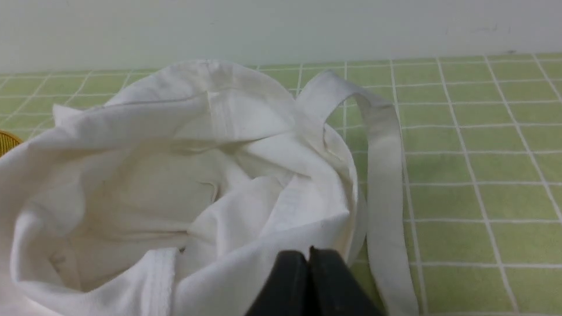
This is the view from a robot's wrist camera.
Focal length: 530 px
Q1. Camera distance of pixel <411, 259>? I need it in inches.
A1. about 13.5 inches

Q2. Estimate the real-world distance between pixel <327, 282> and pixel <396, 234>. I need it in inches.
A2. about 10.3 inches

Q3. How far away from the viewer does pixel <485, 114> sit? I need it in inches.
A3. about 19.1 inches

